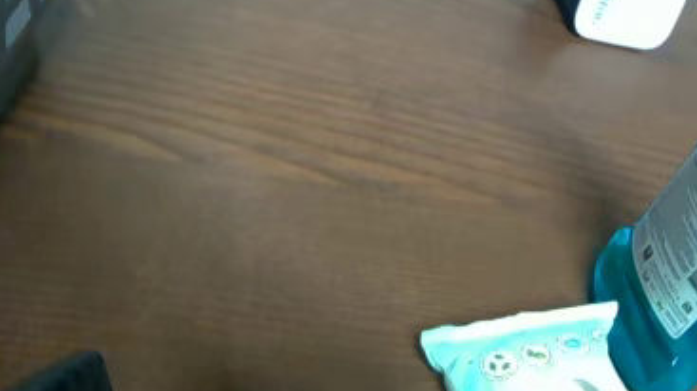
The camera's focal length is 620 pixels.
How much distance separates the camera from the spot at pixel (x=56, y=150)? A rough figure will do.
29 cm.

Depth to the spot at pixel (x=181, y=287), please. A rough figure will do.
26 cm.

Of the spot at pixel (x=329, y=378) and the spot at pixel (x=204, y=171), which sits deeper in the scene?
The spot at pixel (x=204, y=171).

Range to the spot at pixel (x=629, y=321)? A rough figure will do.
25 cm.

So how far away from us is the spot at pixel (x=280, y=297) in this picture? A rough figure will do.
26 cm.

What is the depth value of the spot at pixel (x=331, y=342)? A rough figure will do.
25 cm.

